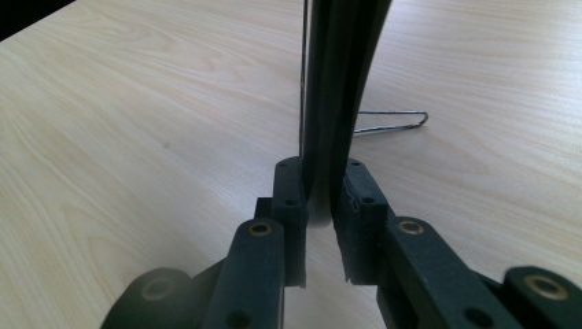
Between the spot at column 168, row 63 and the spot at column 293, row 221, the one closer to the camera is the spot at column 293, row 221.
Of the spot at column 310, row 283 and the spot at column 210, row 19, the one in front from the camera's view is the spot at column 310, row 283.
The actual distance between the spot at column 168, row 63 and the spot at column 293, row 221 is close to 11.4 inches.
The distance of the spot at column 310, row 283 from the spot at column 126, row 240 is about 4.7 inches.
